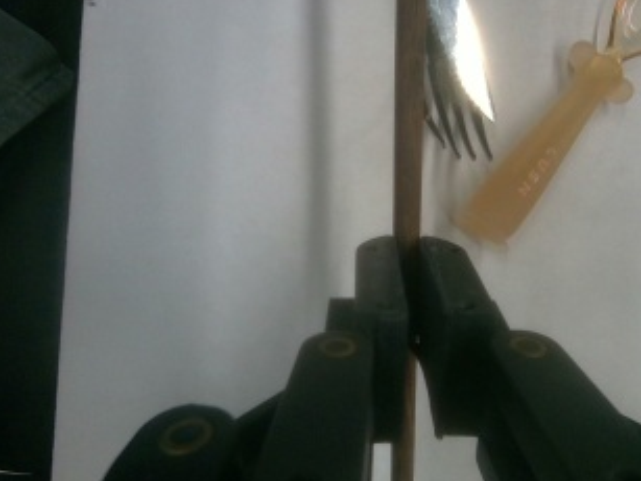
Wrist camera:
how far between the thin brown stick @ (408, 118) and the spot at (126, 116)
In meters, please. 0.098 metres
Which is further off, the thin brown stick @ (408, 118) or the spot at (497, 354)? the thin brown stick @ (408, 118)
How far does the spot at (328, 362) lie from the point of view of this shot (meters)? 0.064 metres
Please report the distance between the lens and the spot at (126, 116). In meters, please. 0.145 metres
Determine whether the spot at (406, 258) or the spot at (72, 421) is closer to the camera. the spot at (406, 258)
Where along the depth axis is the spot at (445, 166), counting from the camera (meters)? 0.153 metres
